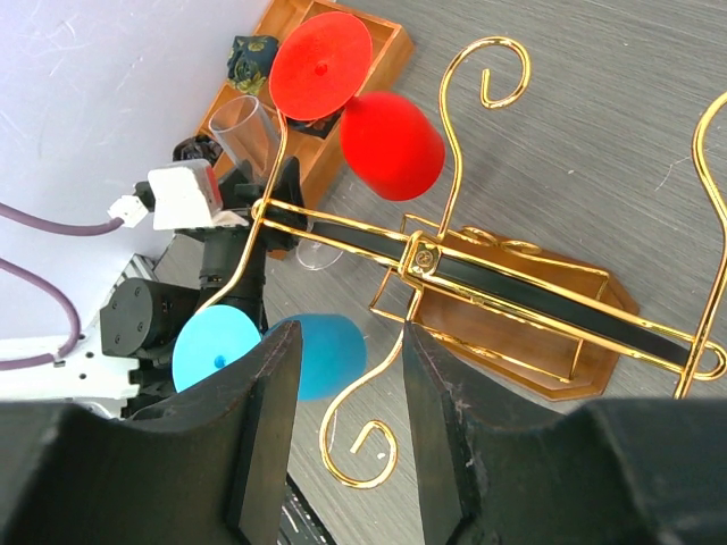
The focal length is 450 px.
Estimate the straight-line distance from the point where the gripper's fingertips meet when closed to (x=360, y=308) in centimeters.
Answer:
41.5

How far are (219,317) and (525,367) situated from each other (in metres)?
0.301

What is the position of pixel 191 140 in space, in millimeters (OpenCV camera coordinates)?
(-263, -218, 704)

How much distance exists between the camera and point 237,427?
7.1cm

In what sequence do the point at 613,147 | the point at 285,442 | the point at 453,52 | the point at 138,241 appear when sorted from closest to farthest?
the point at 285,442
the point at 613,147
the point at 453,52
the point at 138,241

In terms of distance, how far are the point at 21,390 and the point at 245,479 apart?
37.3 cm

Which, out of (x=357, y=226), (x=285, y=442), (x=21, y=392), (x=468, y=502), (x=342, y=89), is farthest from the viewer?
(x=21, y=392)

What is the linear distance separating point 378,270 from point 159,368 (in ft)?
0.920

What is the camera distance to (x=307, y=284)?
0.612m

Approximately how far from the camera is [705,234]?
0.399 metres

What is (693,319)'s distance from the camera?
39.3 centimetres

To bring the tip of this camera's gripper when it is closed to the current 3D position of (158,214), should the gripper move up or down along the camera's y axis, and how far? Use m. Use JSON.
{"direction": "up", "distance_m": 0.066}

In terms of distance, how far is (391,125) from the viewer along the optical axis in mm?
350

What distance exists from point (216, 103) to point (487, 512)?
76.7 centimetres

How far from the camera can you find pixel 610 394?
41.2 centimetres

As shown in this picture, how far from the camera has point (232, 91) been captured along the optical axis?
2.345 ft

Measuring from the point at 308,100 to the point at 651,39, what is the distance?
1.294ft

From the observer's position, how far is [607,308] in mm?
200

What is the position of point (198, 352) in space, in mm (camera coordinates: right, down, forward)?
(-107, 50, 299)

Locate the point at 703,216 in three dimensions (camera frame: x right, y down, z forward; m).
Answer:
(0.316, -0.056, 0.403)

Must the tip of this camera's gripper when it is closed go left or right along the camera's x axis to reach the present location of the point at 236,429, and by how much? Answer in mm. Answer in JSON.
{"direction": "left", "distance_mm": 17}

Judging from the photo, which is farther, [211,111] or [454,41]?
[211,111]

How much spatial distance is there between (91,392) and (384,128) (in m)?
0.322

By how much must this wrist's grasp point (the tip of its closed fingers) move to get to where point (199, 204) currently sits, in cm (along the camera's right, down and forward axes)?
(-11.6, -7.2, 18.3)

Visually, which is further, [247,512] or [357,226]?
[357,226]

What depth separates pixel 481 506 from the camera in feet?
0.207
